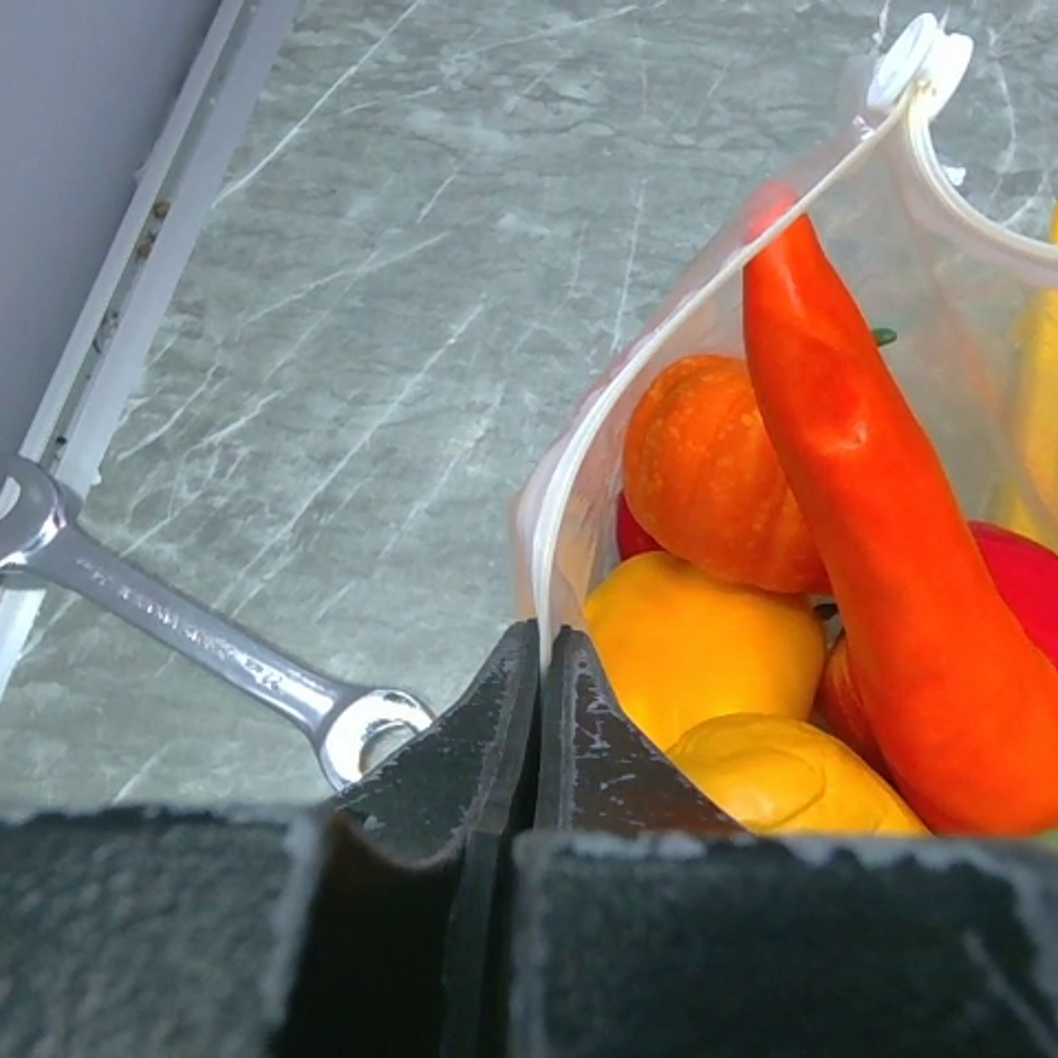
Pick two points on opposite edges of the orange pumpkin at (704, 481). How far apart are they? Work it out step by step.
True size ≈ 5.3 cm
Edge pixels: (662, 373), (745, 585)
Size in the image = √((745 − 662)² + (585 − 373)²) = 228 px
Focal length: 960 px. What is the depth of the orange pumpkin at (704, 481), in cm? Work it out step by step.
Depth = focal length × true size / size in the image = 960 × 5.3 / 228 = 22.3 cm
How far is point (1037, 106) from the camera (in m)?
0.45
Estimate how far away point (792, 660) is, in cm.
22.5
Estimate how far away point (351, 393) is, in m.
0.39
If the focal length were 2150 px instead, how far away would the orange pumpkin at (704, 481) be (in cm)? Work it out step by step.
Depth = focal length × true size / size in the image = 2150 × 5.3 / 228 = 50.0 cm
